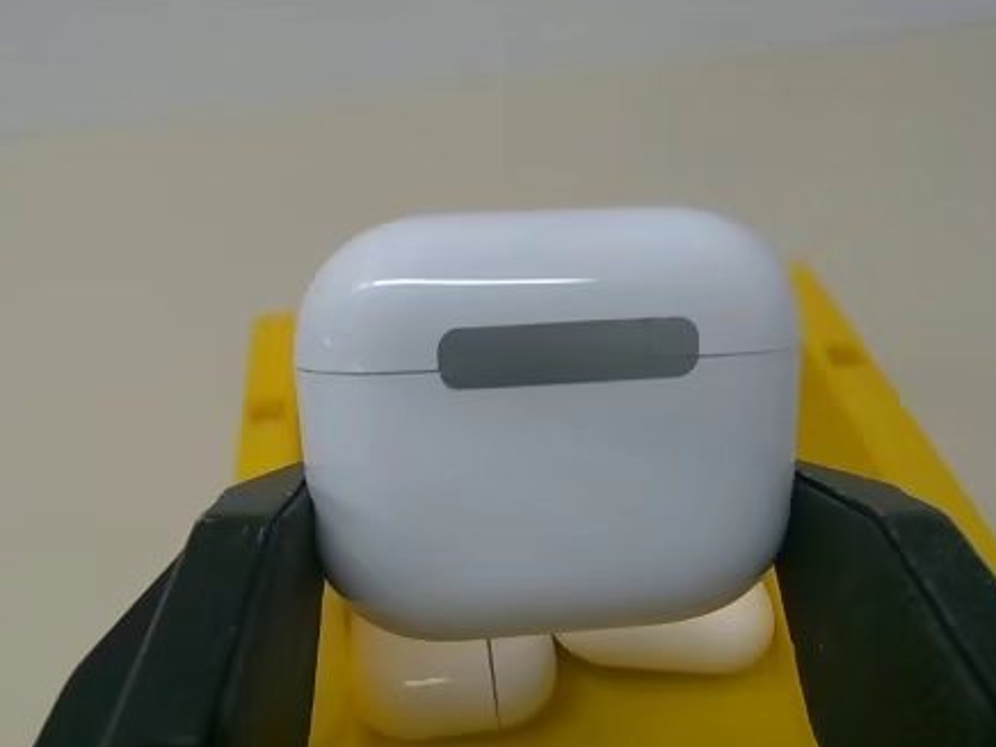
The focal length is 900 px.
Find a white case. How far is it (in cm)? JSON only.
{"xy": [549, 396], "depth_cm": 8.3}
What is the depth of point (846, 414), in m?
0.145
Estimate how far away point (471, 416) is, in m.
0.083
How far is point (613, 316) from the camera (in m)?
0.081
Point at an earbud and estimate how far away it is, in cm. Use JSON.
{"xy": [419, 688], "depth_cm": 17.9}
